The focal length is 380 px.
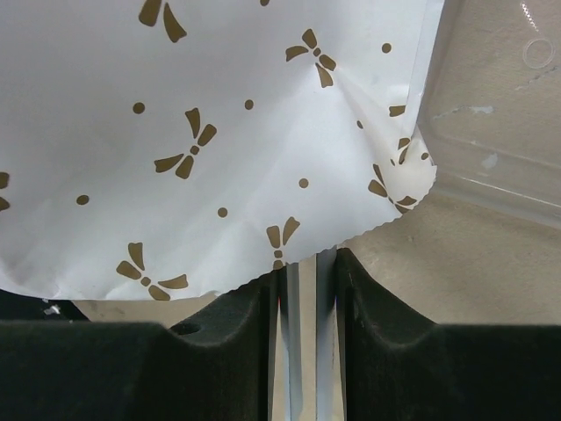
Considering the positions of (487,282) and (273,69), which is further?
(487,282)

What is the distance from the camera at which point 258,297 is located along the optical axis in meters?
0.095

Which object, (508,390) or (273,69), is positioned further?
(273,69)

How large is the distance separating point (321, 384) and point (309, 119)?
0.361 ft

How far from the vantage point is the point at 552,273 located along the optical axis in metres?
0.153

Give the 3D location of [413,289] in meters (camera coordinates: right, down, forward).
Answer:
(0.063, 0.037, 0.175)

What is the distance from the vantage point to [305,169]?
124 millimetres

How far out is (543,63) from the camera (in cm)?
13.2

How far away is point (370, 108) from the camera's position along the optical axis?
0.422 feet

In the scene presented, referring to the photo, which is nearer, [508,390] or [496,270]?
[508,390]

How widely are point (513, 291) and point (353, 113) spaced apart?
112mm

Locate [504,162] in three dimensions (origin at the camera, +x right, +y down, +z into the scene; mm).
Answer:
(91, -20, 146)

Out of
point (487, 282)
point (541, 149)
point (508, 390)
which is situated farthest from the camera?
point (487, 282)

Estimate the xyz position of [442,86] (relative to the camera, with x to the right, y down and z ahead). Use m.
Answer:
(0.064, -0.049, 0.145)

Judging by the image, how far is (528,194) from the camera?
147 millimetres

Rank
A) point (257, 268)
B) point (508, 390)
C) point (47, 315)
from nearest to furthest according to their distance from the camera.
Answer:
point (508, 390) < point (257, 268) < point (47, 315)

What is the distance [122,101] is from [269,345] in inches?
3.12

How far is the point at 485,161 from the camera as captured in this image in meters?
0.148

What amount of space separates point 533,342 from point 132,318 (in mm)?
237

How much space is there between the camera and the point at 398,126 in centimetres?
13.0

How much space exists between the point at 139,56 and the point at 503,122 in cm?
13.2

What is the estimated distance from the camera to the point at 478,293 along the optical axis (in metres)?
0.166
